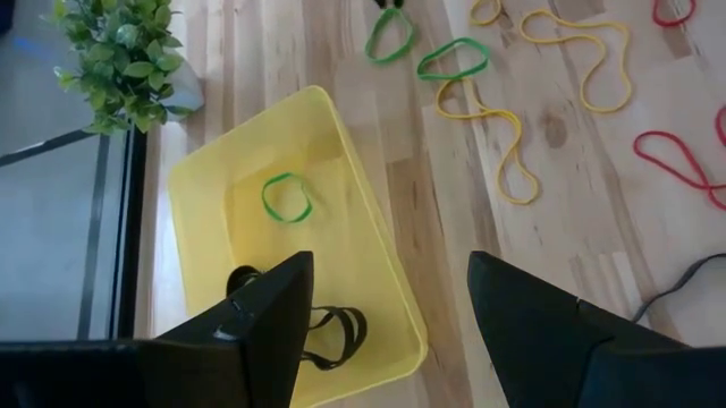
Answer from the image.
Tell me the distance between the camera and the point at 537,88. About 13.0 inches
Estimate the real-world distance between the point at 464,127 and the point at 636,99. About 5.5 inches
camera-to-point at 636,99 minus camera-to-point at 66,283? About -58.8 inches
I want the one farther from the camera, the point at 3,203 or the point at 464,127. The point at 3,203
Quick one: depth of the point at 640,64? About 12.0 inches
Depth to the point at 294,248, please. About 14.7 inches
